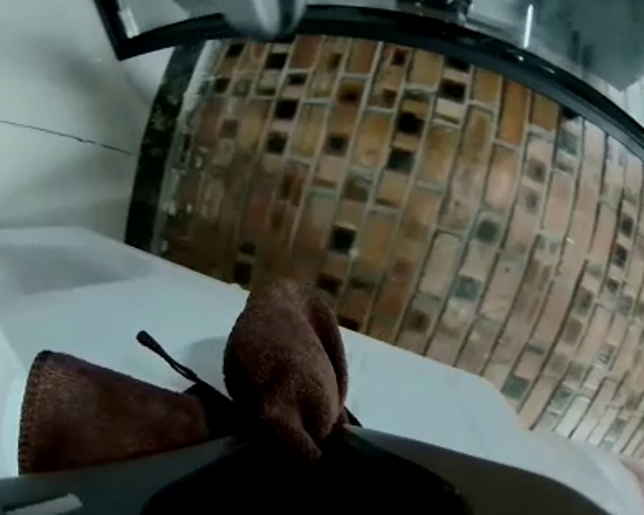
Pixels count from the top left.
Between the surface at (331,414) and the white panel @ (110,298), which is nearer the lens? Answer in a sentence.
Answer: The surface at (331,414) is closer.
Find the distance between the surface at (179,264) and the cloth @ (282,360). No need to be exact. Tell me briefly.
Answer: Straight line: 551 mm.
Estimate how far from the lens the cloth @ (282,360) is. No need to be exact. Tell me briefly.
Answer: Depth: 99 mm.
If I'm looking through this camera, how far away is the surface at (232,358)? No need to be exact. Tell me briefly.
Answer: Approximately 105 mm.
